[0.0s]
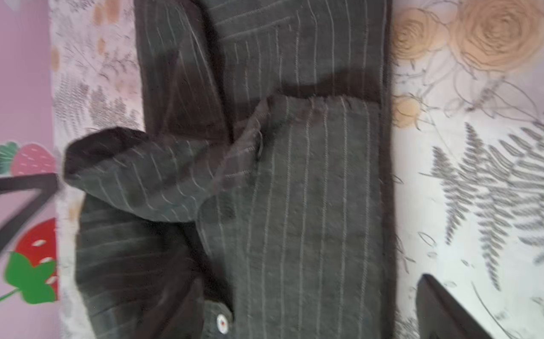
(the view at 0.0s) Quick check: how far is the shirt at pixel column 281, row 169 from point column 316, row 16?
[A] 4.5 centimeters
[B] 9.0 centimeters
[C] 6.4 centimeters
[B] 9.0 centimeters
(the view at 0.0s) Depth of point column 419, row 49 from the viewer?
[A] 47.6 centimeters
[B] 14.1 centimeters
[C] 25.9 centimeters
[B] 14.1 centimeters
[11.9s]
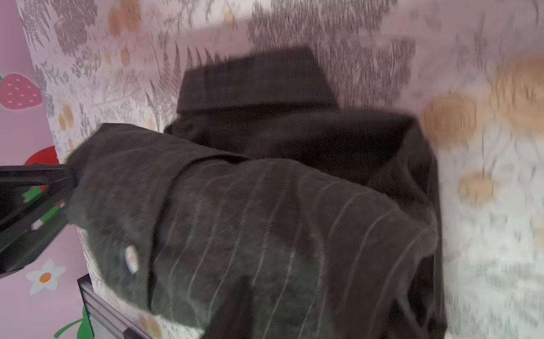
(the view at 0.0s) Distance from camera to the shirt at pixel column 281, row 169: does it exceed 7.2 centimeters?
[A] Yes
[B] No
[A] Yes
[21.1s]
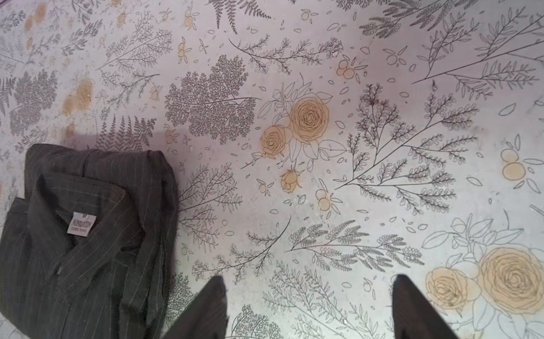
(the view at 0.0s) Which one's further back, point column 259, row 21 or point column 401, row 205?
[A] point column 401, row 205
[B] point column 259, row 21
[B] point column 259, row 21
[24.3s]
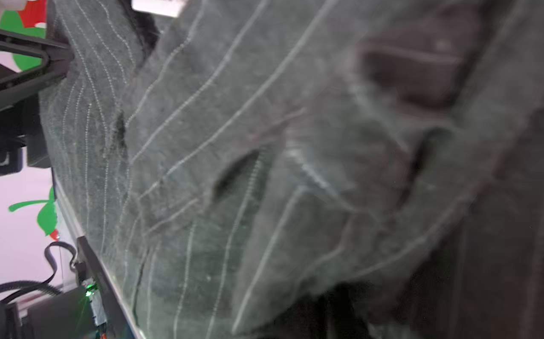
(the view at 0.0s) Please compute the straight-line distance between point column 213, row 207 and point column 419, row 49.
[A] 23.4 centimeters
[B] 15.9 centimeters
[B] 15.9 centimeters
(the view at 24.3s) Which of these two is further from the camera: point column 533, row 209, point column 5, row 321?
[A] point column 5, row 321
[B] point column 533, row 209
[A] point column 5, row 321
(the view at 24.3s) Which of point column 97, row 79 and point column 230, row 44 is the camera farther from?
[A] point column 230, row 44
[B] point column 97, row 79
[B] point column 97, row 79
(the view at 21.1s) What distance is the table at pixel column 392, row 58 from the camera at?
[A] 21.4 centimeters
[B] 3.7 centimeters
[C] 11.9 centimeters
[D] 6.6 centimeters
[A] 21.4 centimeters
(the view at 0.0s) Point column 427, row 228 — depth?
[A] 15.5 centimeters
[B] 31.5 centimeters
[A] 15.5 centimeters
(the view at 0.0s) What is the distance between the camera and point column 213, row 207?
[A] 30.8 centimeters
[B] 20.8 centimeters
[B] 20.8 centimeters
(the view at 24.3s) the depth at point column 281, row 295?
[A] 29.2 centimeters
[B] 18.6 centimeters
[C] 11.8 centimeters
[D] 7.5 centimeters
[D] 7.5 centimeters
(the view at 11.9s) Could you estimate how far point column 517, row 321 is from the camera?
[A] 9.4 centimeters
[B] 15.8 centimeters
[B] 15.8 centimeters
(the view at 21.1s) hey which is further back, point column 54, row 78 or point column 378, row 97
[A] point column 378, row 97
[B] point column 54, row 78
[B] point column 54, row 78
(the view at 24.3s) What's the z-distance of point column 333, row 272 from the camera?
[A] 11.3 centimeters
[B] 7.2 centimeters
[B] 7.2 centimeters
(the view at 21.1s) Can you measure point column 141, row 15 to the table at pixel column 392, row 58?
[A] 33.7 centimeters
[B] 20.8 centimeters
[A] 33.7 centimeters
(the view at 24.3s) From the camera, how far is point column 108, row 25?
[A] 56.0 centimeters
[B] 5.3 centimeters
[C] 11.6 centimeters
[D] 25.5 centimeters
[C] 11.6 centimeters
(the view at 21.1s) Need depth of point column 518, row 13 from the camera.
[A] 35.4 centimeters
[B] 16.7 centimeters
[B] 16.7 centimeters
